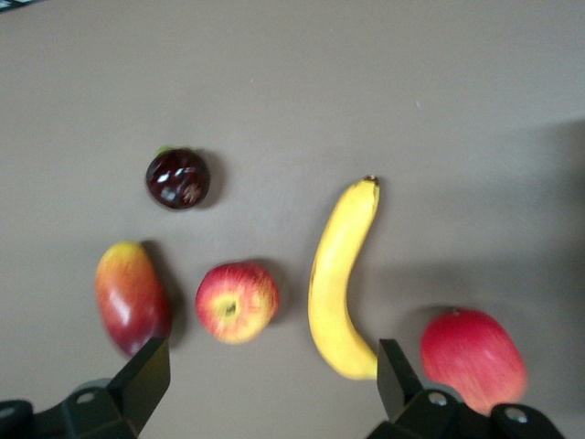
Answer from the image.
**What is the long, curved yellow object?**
It is a banana.

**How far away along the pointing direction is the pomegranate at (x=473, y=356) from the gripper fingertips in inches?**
3.8

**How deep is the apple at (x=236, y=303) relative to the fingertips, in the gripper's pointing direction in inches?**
5.6

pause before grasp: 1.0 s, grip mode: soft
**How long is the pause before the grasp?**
1.0 s

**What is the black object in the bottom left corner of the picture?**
A gripper finger

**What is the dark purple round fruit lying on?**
It is lying on a plain grey surface.

